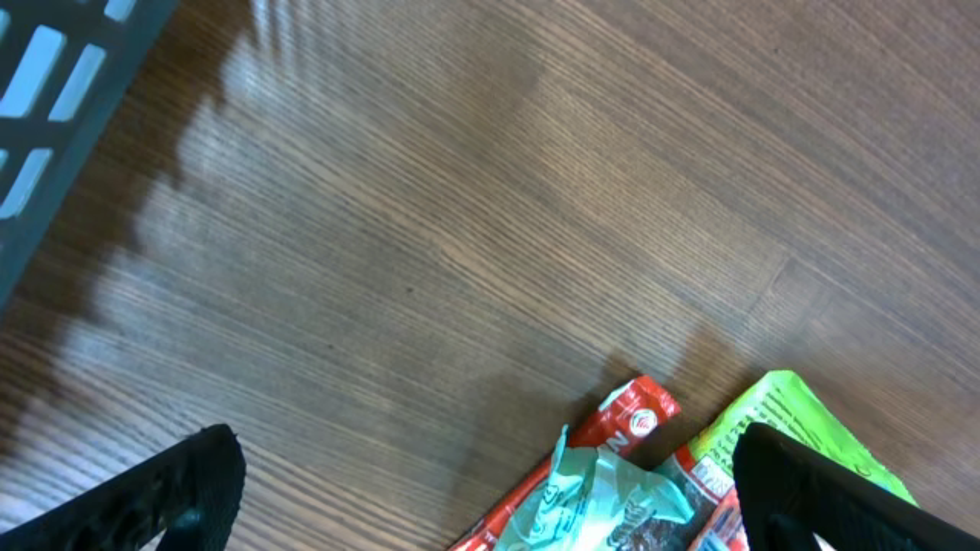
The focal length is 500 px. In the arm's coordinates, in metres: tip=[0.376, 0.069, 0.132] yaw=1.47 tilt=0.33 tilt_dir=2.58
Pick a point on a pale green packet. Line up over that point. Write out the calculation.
Pale green packet: pixel (597, 496)
Where the gripper would land: (444, 297)
Offset right in the picture ≈ 0.063 m
Offset up in the picture ≈ -0.081 m
Picture right, in the arm's axes = (cos(yaw), sin(yaw)) = (cos(1.47), sin(1.47)) = (0.101, 0.995)
Picture up, in the arm's axes = (-sin(yaw), cos(yaw)) = (-0.995, 0.101)
Move = offset right × picture right + offset up × picture up = 0.063 × (0.101, 0.995) + (-0.081) × (-0.995, 0.101) = (0.087, 0.055) m
New position = tip + move = (0.376, 0.069) + (0.087, 0.055) = (0.463, 0.124) m
Length of the move = √(0.087² + 0.055²) = 0.103 m
Lined up before the move (within 0.02 m)? 0.103 ≥ 0.02, so no
